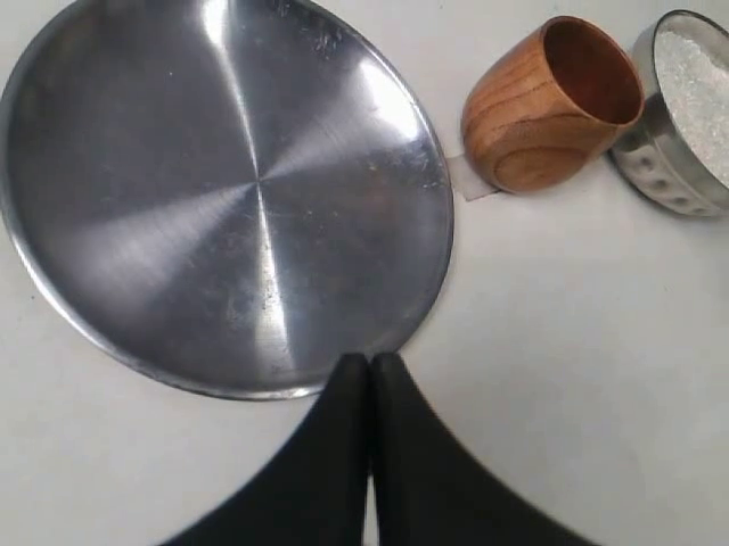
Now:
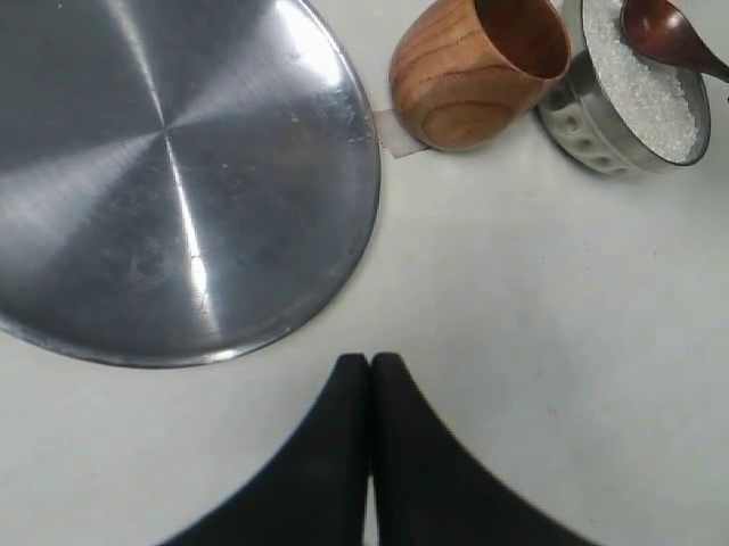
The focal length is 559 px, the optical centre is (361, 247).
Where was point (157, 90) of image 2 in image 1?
[254, 145]
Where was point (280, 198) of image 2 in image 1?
[360, 241]
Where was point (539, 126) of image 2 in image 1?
[612, 167]
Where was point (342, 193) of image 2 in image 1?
[417, 236]
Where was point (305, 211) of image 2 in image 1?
[383, 253]
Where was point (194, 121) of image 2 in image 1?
[283, 172]
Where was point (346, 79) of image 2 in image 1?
[421, 128]
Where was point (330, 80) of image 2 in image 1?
[406, 130]
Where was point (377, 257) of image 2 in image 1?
[451, 298]
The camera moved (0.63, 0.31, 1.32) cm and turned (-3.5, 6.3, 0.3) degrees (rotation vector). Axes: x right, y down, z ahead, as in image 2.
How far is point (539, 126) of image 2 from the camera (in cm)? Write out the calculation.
Match in image 1: (612, 167)
Lens distortion: small
With the camera's turn undone = (612, 167) rotated by (3.5, -6.3, -0.3) degrees = (543, 135)
Parallax in y = 135 − 126 = 9 px, too small to triangulate
Depth ≈ 38.9 cm
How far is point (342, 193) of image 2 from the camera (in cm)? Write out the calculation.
Match in image 1: (417, 236)
Lens distortion: small
With the camera's turn undone = (417, 236) rotated by (3.5, -6.3, -0.3) degrees = (355, 202)
Parallax in x = 355 − 342 = 13 px
Pixels from centre = 355 − 361 = -6 px
Depth = (focal length × move right − pixels from centre × move ahead) / parallax = (559 × 0.63 − (-6) × 1.32) / 13 = (352.17 − (-7.92)) / 13 = 360.09 / 13 = 27.7 cm
